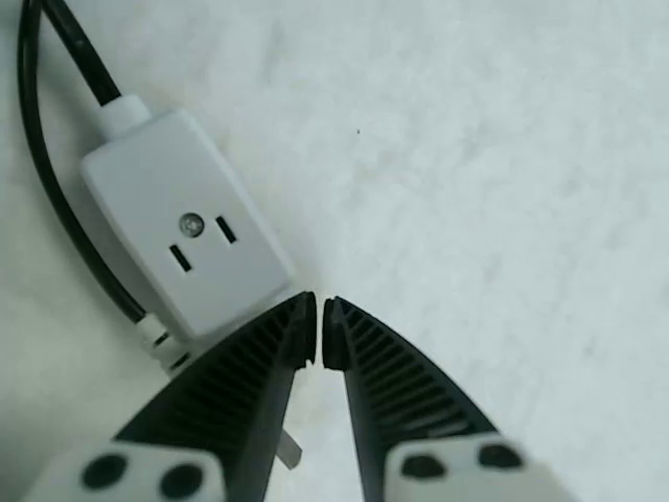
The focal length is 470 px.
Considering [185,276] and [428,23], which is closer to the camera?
[185,276]

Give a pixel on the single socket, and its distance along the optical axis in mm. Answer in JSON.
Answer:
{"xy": [189, 235], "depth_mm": 110}

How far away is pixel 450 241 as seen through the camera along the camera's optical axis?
14.0 cm

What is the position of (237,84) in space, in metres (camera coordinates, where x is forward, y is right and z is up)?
(0.128, -0.029, 0.045)

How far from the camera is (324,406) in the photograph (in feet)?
0.449

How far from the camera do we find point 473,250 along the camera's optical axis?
14.1 centimetres

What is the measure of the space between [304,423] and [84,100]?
0.105 m

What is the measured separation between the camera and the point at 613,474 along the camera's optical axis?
0.156m

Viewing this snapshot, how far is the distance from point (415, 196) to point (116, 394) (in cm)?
9.9

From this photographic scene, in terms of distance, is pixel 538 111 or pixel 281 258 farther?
pixel 538 111

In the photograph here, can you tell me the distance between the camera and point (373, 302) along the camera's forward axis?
0.451ft

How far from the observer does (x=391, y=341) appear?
10.9 cm

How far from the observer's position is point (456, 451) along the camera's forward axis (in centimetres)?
7.4

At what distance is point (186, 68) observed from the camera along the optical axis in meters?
0.126

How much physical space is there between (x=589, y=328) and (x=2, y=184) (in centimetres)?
17.2

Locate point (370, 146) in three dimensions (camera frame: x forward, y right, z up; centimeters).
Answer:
(13.5, 0.7, 3.0)

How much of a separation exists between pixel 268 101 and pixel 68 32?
0.050 m

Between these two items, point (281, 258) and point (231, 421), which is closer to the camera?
point (231, 421)
